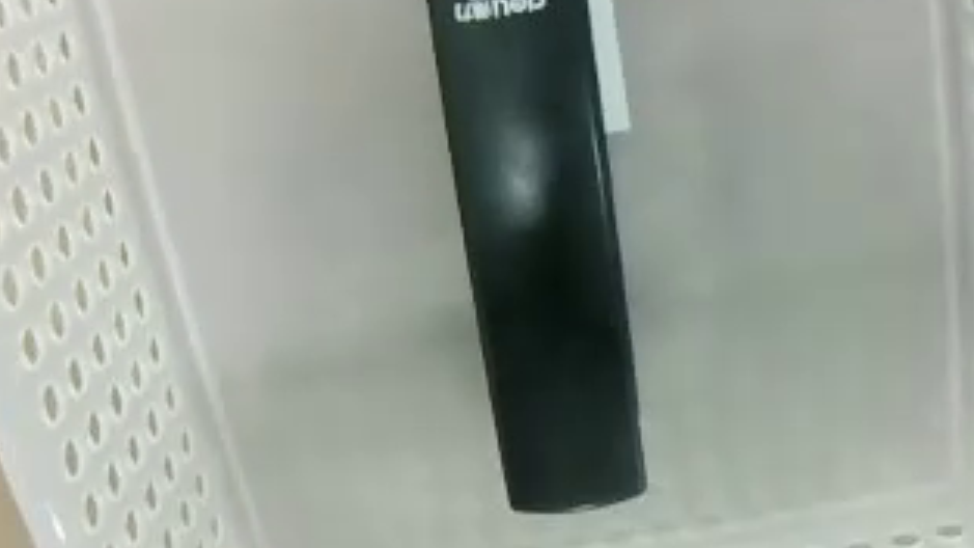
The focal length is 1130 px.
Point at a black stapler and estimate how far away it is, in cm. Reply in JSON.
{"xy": [530, 210], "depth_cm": 20.8}
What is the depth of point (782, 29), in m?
0.239
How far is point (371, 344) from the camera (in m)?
0.262
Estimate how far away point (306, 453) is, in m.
0.271
